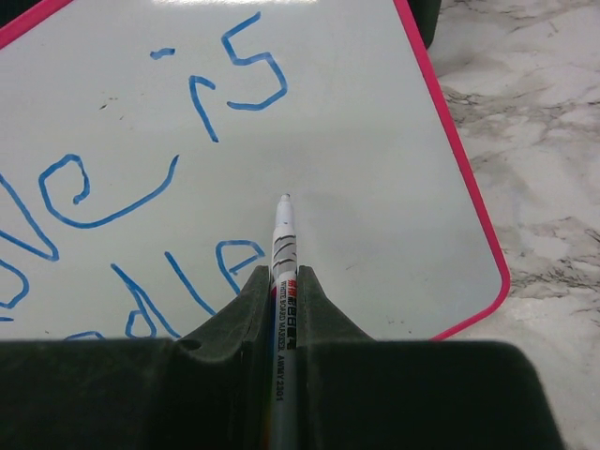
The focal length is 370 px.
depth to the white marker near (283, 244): 5.8 inches
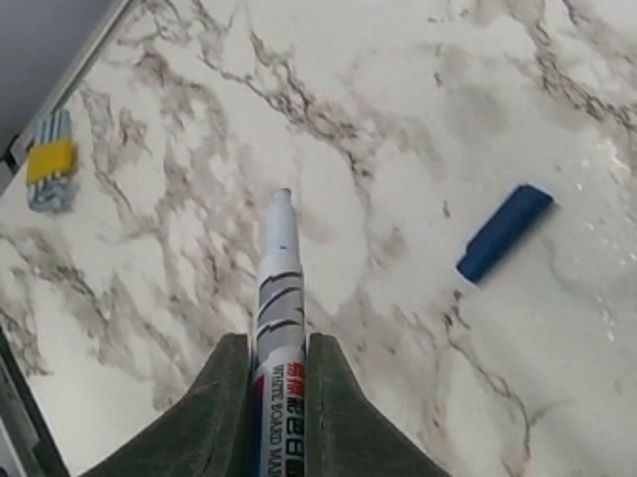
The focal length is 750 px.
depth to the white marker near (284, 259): 6.1 inches
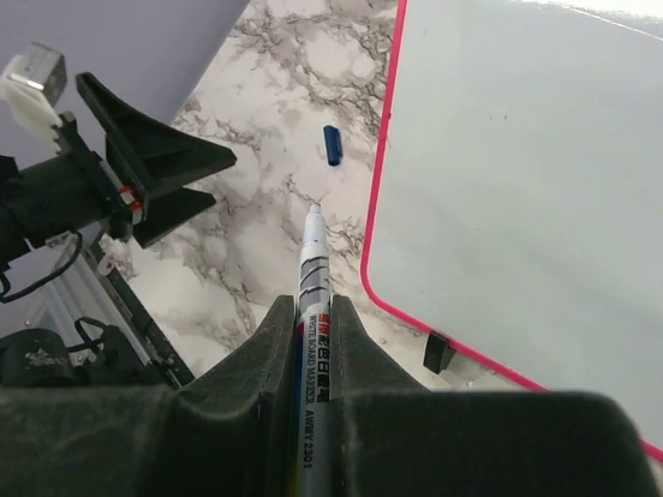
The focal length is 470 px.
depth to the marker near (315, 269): 5.8 inches
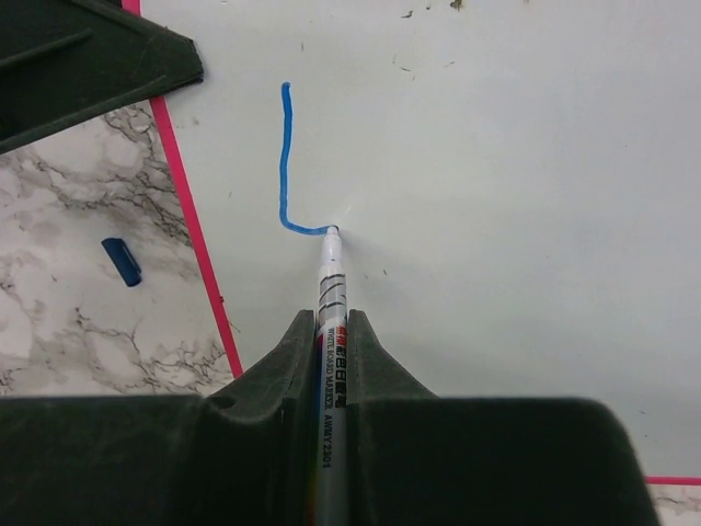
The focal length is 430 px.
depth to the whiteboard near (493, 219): 7.9 inches
